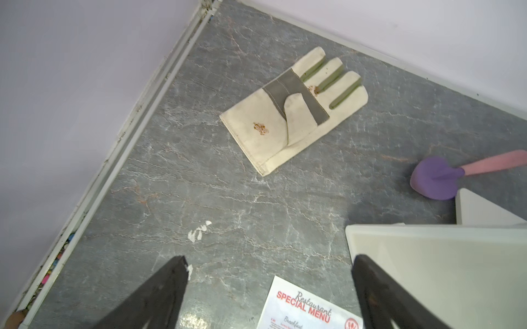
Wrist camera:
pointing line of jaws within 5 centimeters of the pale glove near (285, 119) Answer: yes
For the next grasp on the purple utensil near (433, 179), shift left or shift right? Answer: right
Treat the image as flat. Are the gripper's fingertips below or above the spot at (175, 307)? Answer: above
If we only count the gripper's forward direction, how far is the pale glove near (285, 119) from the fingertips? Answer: 11 inches
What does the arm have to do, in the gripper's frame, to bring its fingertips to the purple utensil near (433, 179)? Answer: 11 inches right, 3 inches down, 8 inches forward
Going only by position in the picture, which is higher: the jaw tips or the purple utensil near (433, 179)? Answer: the purple utensil near (433, 179)
